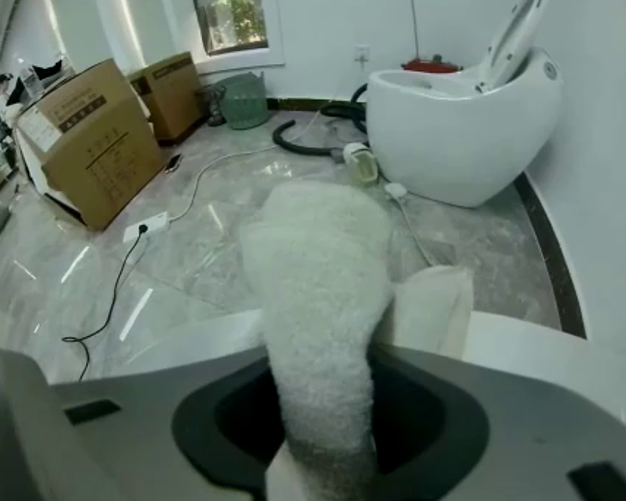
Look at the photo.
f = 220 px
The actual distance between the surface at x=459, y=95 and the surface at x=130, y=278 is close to 1507 millimeters.
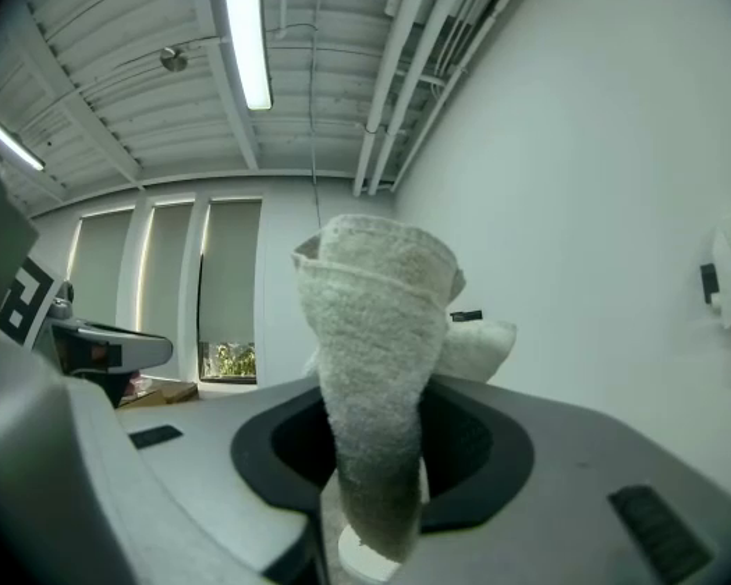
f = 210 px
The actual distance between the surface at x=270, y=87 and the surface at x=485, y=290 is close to 2023 millimeters.
